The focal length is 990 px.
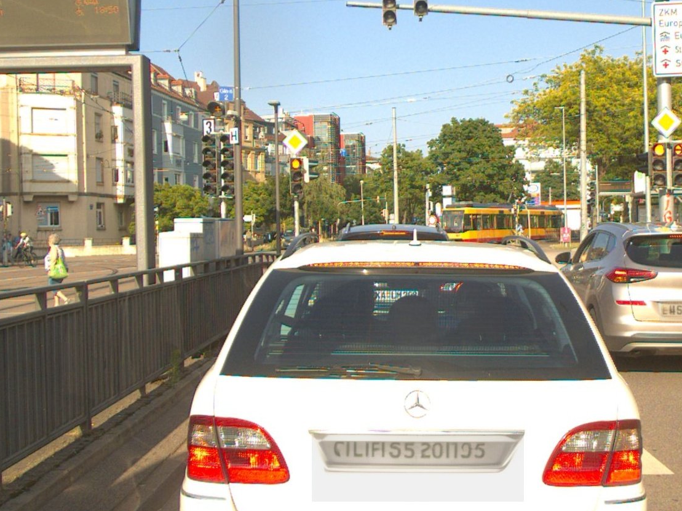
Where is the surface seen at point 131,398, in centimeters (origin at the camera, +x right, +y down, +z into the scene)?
(-164, 107, 799)

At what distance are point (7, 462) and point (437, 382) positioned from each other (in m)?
2.83

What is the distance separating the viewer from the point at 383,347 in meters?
3.39

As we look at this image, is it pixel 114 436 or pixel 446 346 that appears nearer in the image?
pixel 446 346

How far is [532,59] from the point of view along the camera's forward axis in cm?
2990

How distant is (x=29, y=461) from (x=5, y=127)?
243 ft

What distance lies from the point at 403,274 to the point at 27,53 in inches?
236

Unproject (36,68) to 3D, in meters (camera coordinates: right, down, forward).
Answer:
(-2.54, -1.50, 8.52)

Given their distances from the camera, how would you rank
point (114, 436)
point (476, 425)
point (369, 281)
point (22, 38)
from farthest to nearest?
point (22, 38) > point (114, 436) > point (369, 281) > point (476, 425)

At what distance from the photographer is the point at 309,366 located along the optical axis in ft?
11.1

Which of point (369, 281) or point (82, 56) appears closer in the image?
point (369, 281)

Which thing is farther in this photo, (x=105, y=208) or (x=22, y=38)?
(x=105, y=208)

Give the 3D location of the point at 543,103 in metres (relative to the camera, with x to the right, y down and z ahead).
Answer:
(14.26, -10.20, 68.70)

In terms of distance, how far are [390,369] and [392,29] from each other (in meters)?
16.2

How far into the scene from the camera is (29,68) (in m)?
8.56

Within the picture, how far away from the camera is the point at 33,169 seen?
75055 millimetres

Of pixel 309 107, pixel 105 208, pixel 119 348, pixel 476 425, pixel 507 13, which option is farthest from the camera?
pixel 105 208

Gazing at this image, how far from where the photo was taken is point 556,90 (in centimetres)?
7344

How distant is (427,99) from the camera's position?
5782cm

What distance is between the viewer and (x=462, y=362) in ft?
10.9

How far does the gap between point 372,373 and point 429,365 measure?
0.20 metres

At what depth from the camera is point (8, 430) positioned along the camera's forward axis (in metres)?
5.20

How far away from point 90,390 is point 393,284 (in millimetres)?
3560
